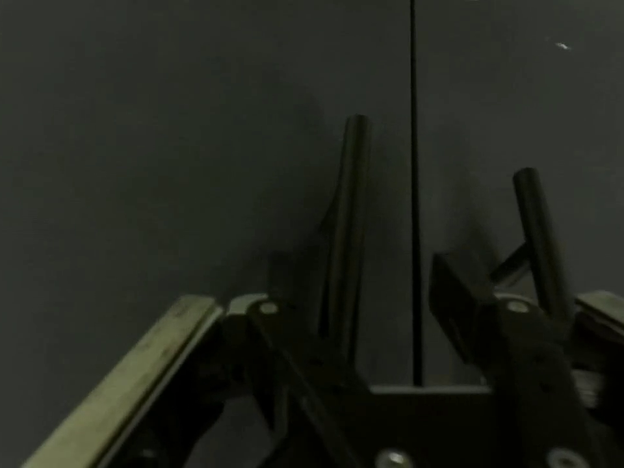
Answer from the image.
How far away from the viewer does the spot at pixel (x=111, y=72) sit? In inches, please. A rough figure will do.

Approximately 10 in

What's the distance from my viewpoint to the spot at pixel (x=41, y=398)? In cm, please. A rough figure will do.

Approximately 15 cm

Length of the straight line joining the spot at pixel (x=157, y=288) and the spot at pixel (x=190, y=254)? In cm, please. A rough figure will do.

Approximately 2 cm

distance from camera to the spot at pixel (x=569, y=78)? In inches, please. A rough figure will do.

Approximately 15 in

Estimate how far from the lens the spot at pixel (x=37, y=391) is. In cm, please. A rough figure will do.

Approximately 15 cm

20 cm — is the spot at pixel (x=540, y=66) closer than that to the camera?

No

